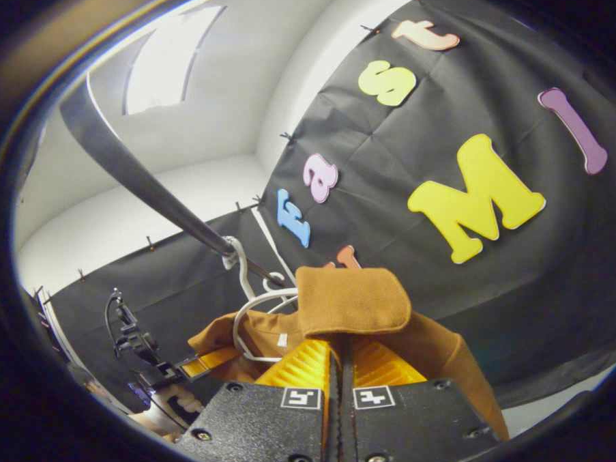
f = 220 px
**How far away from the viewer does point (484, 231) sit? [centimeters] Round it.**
45 centimeters

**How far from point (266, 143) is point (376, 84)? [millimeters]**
1782 millimeters

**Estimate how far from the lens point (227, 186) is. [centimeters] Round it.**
219 centimeters

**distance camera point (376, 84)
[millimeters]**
643 millimeters

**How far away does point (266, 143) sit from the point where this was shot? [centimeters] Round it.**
222 centimeters

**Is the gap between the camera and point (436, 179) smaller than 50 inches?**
Yes

